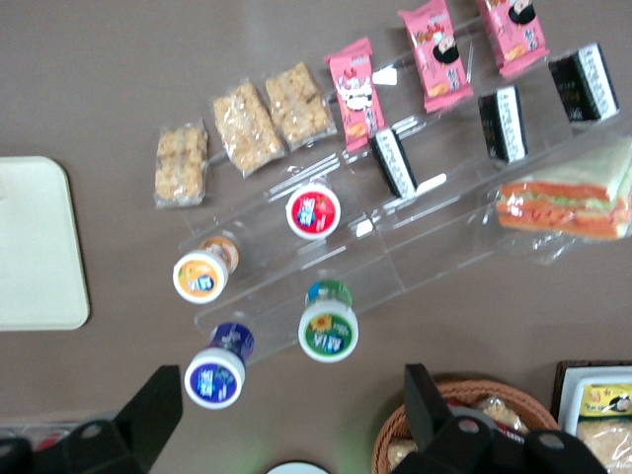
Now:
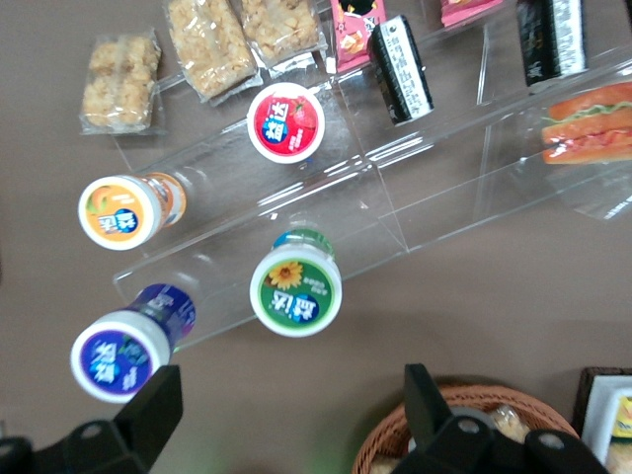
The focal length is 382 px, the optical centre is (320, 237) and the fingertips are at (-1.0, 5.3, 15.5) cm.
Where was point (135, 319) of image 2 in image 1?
[223, 354]
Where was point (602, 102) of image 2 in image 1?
[530, 191]
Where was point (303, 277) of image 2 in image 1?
[333, 324]
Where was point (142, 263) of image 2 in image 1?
[214, 307]
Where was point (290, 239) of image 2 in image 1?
[321, 294]
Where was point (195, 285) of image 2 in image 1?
[253, 322]
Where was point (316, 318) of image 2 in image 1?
[342, 348]
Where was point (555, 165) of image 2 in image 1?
[506, 228]
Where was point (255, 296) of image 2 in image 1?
[302, 337]
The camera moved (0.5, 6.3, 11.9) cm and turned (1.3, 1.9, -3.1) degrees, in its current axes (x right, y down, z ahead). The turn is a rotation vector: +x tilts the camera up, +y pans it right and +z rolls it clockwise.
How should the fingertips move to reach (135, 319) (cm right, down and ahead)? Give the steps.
Same point in image 1: (223, 354)
Lens distortion: small
Without the rotation = (223, 354) rotated by (-1.3, -1.9, 3.1) degrees = (202, 359)
Parallax in x = 202 - 135 = 67 px
Pixels from centre = 202 - 320 = -118 px
Depth = (focal length * move right - pixels from centre * move ahead) / parallax = (382 * 0.5 - (-118) * 11.9) / 67 = (191 - (-1404.2)) / 67 = 1595.2 / 67 = 23.8 cm
Right of the camera = (x - centre x) * depth / focal length = (135 - 320) * 23.8 / 382 = -11.5 cm
Down from the camera = (y - centre y) * depth / focal length = (319 - 237) * 23.8 / 382 = 5.1 cm
Offset = (right, down, depth) - fingertips = (-11.5, 5.1, 23.8) - (-1.0, 5.3, 15.5) = (-10.5, -0.2, 8.3) cm
Between the fingers? no
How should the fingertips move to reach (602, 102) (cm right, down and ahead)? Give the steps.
Same point in image 1: (530, 191)
Lens distortion: small
Without the rotation = (530, 191) rotated by (-1.3, -1.9, 3.1) degrees = (515, 211)
Parallax in y = 211 - 102 = 109 px
Pixels from centre = 211 - 237 = -26 px
Depth = (focal length * move down - pixels from centre * move ahead) / parallax = (382 * 6.3 - (-26) * 11.9) / 109 = (2406.6 - (-309.4)) / 109 = 2716 / 109 = 24.9 cm
Right of the camera ≈ 18.6 cm
Down from the camera ≈ -9.0 cm
Offset = (right, down, depth) - fingertips = (18.6, -9.0, 24.9) - (-1.0, 5.3, 15.5) = (19.6, -14.3, 9.4) cm
Between the fingers? no
